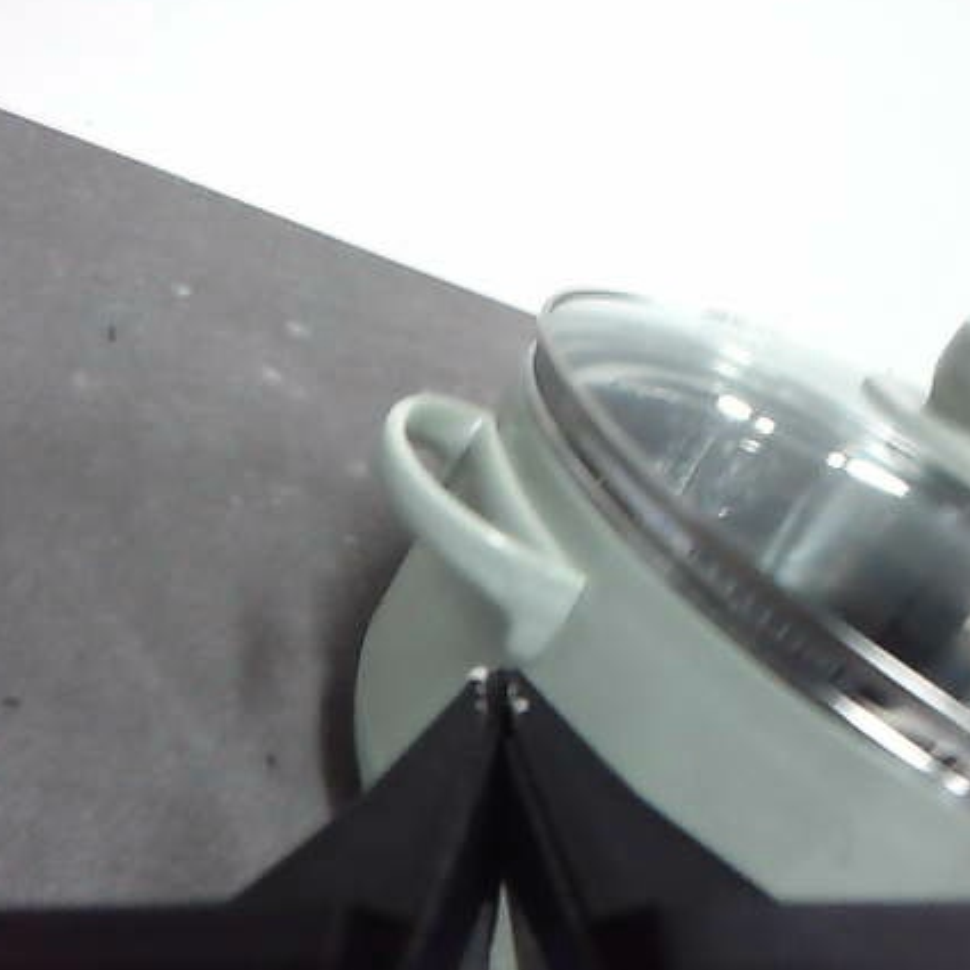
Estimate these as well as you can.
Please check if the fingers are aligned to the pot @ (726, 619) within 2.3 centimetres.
No.
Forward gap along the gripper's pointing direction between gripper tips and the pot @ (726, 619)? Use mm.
65 millimetres.
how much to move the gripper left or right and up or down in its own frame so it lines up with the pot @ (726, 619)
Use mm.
Right 44 millimetres, down 21 millimetres.
